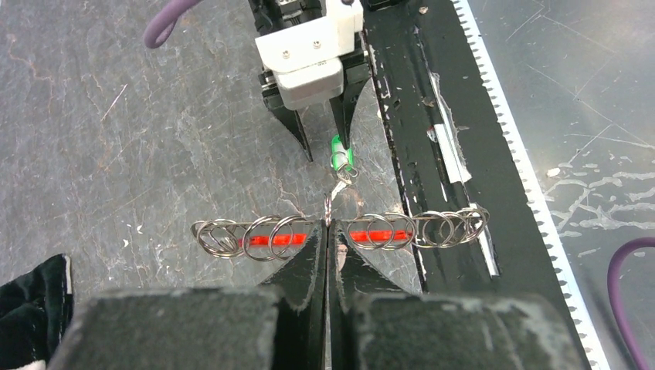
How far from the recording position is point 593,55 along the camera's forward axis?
345mm

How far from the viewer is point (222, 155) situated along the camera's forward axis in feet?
1.41

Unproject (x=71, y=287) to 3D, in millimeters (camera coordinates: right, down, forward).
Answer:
(-335, 130, 424)

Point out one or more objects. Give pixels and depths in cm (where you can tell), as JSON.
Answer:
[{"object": "keyring", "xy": [378, 234]}, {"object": "green key", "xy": [341, 154], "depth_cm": 38.1}]

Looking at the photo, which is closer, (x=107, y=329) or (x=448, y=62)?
(x=107, y=329)

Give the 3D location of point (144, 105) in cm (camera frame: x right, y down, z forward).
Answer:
(-27.9, -12.0, 49.2)

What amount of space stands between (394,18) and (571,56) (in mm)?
205

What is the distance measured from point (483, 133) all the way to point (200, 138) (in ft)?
1.15

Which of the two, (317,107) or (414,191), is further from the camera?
(317,107)

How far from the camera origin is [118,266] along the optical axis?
1.368ft

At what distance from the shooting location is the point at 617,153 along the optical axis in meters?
0.31

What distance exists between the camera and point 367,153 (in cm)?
38.0

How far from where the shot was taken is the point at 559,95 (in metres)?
0.34

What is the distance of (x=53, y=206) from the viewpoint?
0.48 m

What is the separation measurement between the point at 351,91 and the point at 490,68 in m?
0.19

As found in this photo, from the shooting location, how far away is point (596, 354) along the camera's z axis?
27.2 cm

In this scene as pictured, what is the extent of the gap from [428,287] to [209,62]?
1.390 feet

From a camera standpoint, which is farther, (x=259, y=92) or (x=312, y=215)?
(x=259, y=92)
